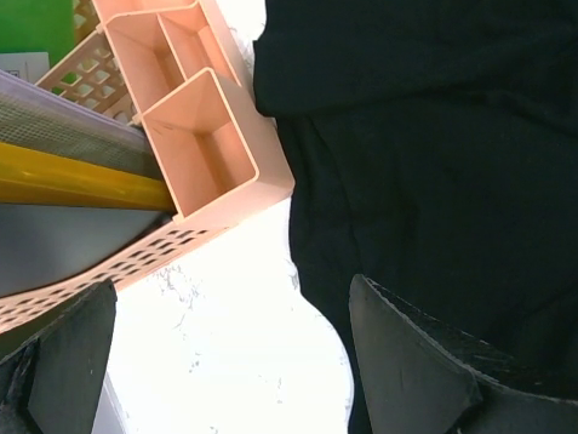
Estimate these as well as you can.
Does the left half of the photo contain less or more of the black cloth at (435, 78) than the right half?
less
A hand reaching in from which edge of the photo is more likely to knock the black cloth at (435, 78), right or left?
right
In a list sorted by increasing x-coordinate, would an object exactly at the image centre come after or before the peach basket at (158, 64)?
after
